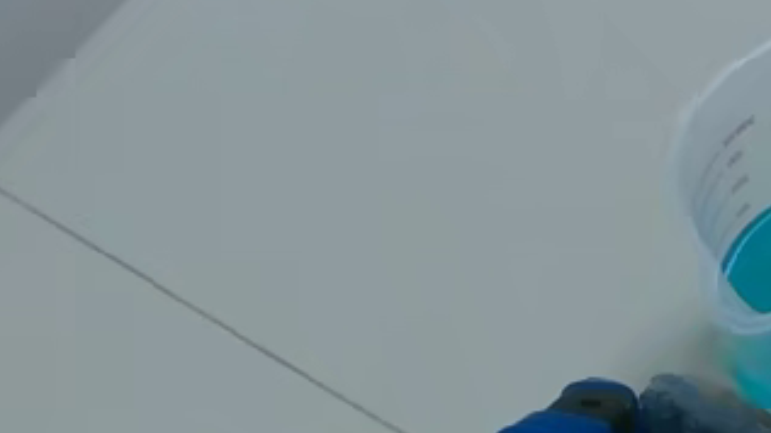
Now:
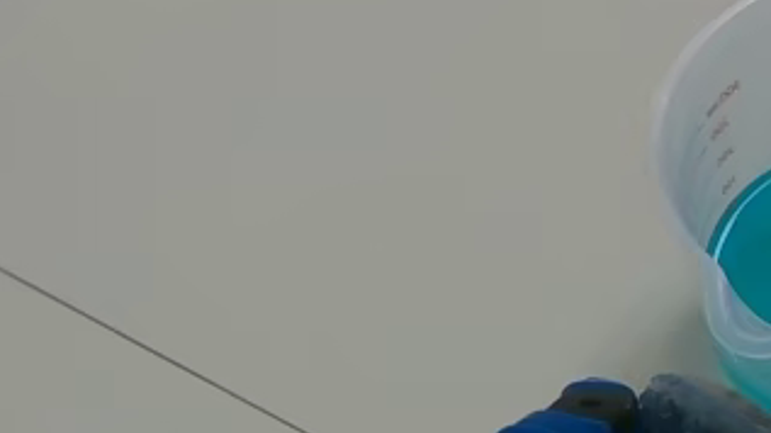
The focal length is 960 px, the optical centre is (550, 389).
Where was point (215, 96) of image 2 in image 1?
[305, 118]
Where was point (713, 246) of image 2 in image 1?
[727, 261]
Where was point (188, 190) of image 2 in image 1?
[275, 197]
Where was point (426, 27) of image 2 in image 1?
[495, 70]
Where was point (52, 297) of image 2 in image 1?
[149, 281]
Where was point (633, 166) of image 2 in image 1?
[666, 196]
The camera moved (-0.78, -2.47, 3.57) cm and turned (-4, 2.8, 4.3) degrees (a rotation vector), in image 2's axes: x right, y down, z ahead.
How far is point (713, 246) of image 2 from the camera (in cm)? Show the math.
Same point in image 1: (727, 261)
Lens distortion: small
With the camera's turn undone = (727, 261) rotated by (4, -2.8, -4.3) degrees = (668, 182)
Parallax in y = 182 - 246 = -64 px
Pixels from centre = 182 - 389 = -207 px
Depth = (focal length · move down - pixels from centre · move ahead) / parallax = (960 · (-2.47) - (-207) · 3.57) / (-64) = (-2371.2 - (-738.99)) / (-64) = -1632.21 / (-64) = 25.5 cm
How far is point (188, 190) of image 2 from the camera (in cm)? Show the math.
Same point in image 1: (275, 197)
Lens distortion: small
With the camera's turn undone = (275, 197) rotated by (4, -2.8, -4.3) degrees = (202, 146)
Parallax in y = 146 - 190 = -44 px
Pixels from centre = 146 - 389 = -243 px
Depth = (focal length · move down - pixels from centre · move ahead) / parallax = (960 · (-2.47) - (-243) · 3.57) / (-44) = (-2371.2 - (-867.51)) / (-44) = -1503.69 / (-44) = 34.2 cm
